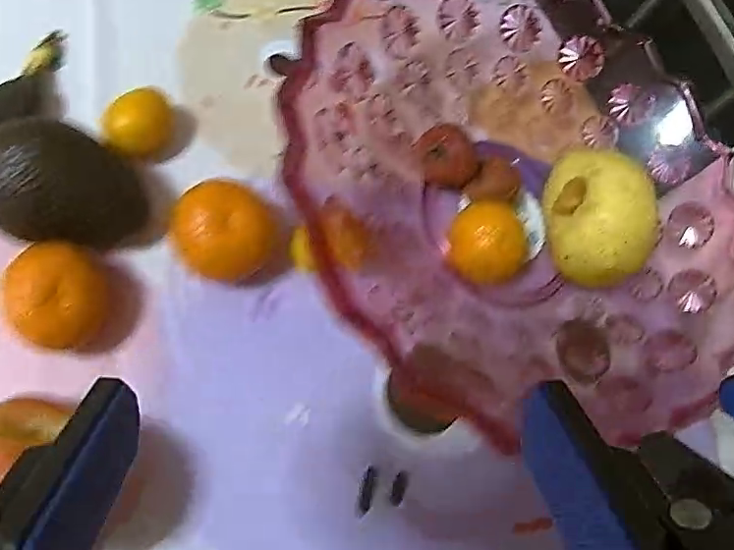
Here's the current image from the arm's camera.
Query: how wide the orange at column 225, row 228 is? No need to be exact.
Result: It measures about 2 inches.
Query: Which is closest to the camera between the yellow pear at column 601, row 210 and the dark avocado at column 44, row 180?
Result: It's the dark avocado.
